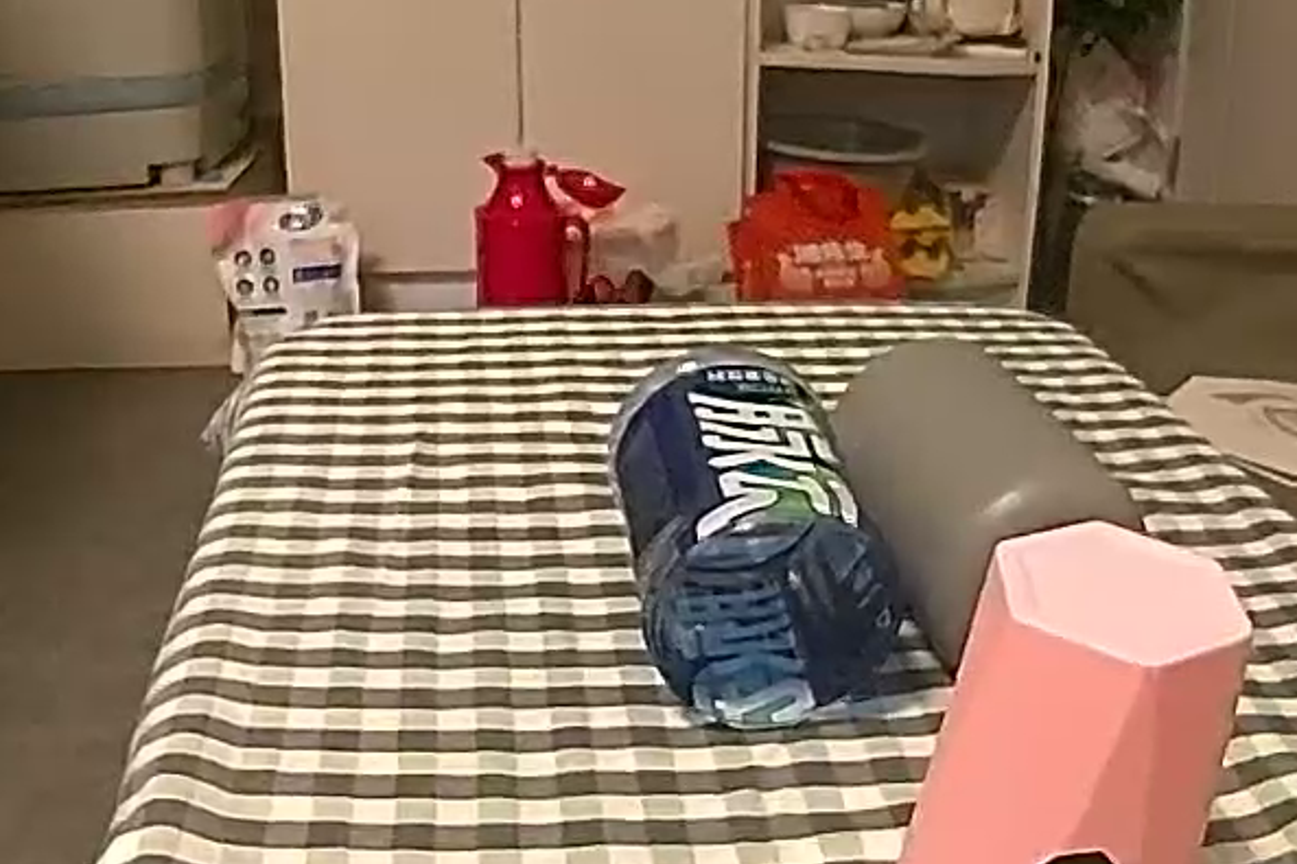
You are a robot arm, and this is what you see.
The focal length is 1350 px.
**Does a 100 millimetres opening suffice to grasp the blue labelled bottle near <764, 585> across its width?
A: Yes
B: No**
A

**i need the depth for the blue labelled bottle near <764, 585>
A: 327 millimetres
B: 3478 millimetres
C: 1581 millimetres
D: 719 millimetres**
A

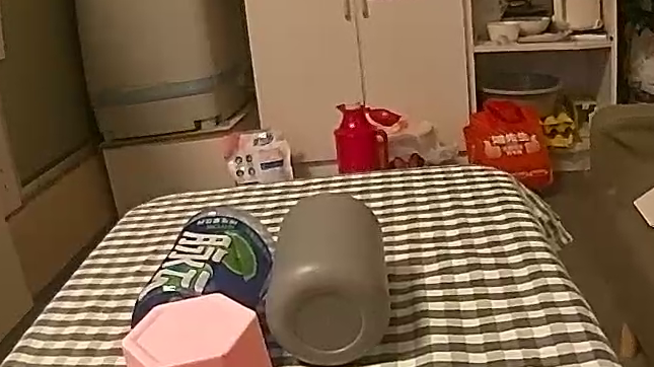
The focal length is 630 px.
**Does a 100 millimetres opening suffice to grasp the grey cylinder across its width?
A: No
B: Yes**
B

**i need the depth for the grey cylinder
A: 330 millimetres
B: 722 millimetres**
A

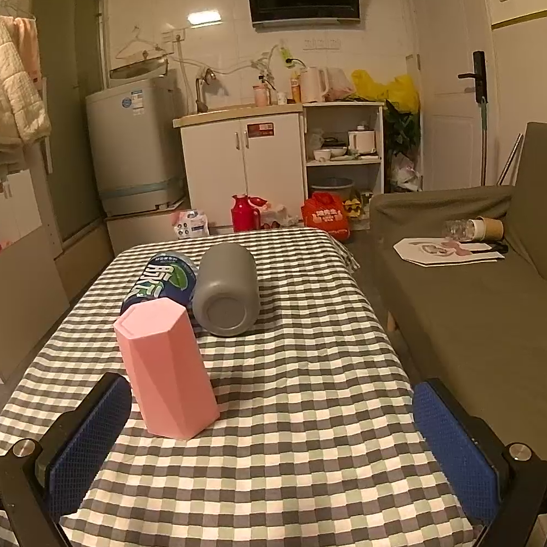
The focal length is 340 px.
**i need the depth for the grey cylinder
A: 187 millimetres
B: 328 millimetres**
B

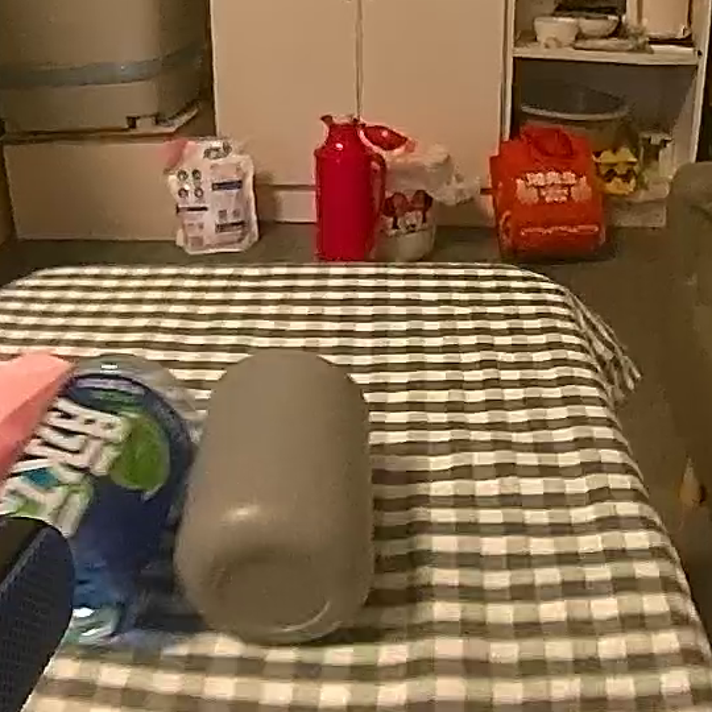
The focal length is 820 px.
**i need the depth for the grey cylinder
A: 253 millimetres
B: 149 millimetres
C: 430 millimetres
D: 729 millimetres**
A

